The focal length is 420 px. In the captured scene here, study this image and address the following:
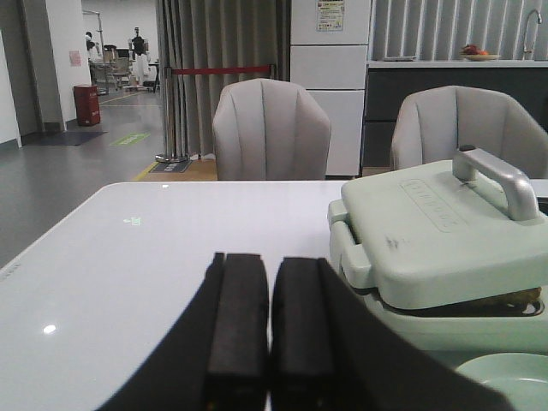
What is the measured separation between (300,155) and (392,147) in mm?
526

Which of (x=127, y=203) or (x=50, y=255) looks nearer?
(x=50, y=255)

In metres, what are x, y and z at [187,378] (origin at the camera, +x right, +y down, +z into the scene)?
(-0.014, 0.030, 0.066)

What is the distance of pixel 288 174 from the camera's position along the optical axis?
179.4cm

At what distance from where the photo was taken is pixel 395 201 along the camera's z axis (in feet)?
1.55

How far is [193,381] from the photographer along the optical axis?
6.5 centimetres

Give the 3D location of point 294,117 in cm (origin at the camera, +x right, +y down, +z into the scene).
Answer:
(8.4, -28.7, 174.8)

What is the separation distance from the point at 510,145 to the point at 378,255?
1143 millimetres

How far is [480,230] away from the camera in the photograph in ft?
1.24

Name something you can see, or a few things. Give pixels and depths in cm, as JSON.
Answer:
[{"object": "white cabinet", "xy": [330, 14], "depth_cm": 307.0}]

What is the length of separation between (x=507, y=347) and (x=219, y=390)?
0.37 meters

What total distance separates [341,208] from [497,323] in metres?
0.21

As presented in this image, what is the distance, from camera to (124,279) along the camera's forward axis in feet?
1.72

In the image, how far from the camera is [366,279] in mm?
384

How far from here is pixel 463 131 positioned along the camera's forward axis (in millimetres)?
1374

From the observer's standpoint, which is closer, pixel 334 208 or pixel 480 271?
pixel 480 271

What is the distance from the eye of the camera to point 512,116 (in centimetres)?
131.7

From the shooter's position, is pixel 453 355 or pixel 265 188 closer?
pixel 453 355
